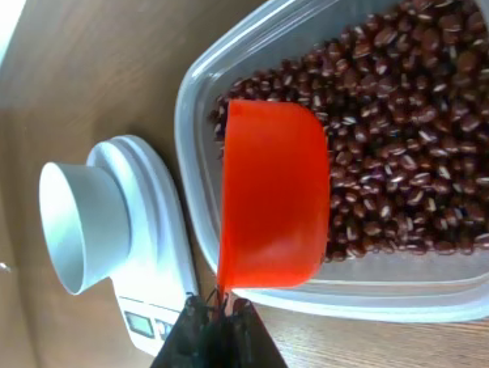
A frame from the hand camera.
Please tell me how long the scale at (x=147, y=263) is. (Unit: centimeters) 22.3cm
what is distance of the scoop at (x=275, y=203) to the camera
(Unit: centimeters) 9.3cm
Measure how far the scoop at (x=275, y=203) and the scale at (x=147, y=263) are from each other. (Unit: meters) 0.296m
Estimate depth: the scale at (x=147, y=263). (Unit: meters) 0.368m
